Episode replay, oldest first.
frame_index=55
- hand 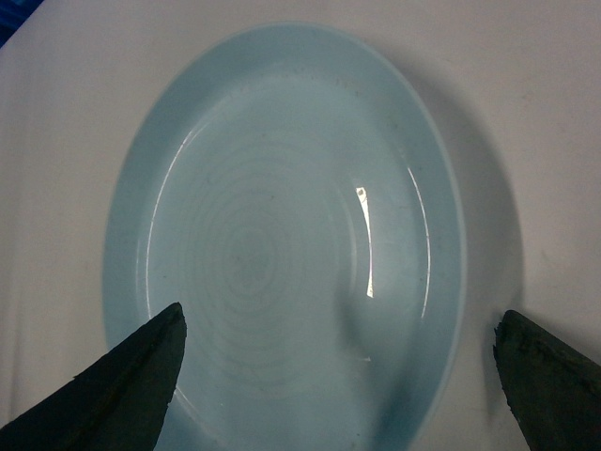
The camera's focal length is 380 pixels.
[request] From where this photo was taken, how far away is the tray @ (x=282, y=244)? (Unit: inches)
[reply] 5.9
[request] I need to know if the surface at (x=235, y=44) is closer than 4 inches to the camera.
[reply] no
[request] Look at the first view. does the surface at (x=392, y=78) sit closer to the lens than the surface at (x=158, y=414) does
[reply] no
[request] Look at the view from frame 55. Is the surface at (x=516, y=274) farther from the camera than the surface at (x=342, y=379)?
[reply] no
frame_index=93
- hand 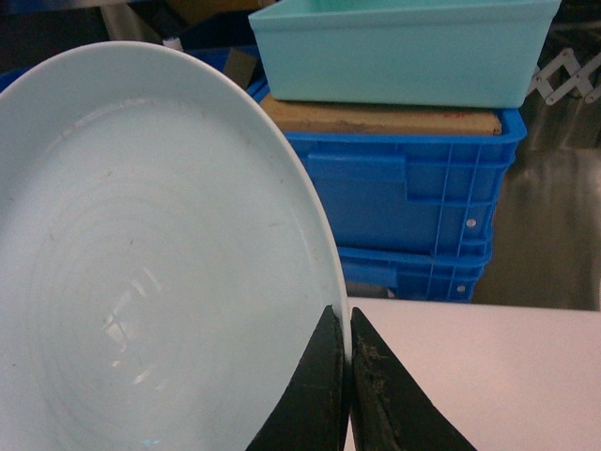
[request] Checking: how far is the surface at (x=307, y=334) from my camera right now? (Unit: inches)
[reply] 4.1
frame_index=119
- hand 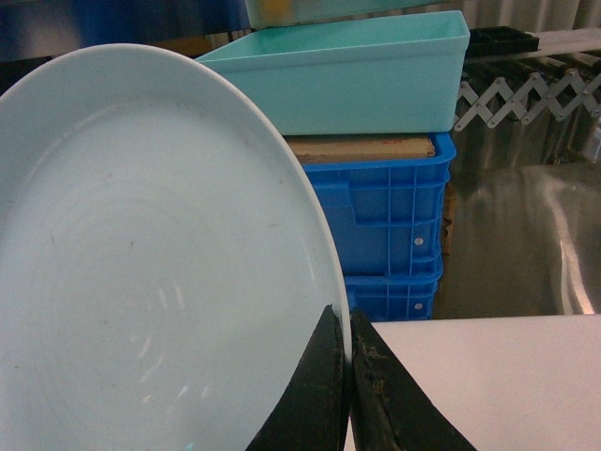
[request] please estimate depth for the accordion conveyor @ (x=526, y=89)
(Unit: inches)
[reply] 43.7
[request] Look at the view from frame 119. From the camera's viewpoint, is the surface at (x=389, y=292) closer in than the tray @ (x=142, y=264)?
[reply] no
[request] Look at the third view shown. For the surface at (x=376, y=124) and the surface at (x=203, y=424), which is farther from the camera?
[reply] surface at (x=376, y=124)
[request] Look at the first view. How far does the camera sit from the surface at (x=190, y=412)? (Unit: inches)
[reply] 6.6
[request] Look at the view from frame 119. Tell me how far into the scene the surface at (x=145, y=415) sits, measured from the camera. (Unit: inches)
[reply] 4.9
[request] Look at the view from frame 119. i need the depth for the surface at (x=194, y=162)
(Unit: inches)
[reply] 4.8
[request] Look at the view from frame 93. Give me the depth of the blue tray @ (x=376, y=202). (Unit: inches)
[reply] 16.9
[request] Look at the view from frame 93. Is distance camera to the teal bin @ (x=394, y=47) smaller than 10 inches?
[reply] no
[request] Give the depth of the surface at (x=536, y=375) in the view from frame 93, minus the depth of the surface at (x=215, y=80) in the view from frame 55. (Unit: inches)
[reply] 8.4
